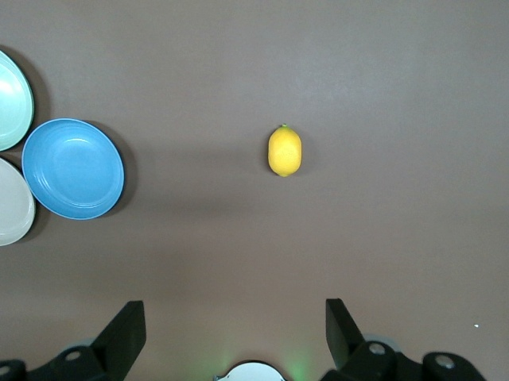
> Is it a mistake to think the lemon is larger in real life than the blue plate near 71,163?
yes
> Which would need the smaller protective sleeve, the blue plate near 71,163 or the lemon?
the lemon
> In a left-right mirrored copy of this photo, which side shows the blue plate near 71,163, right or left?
right
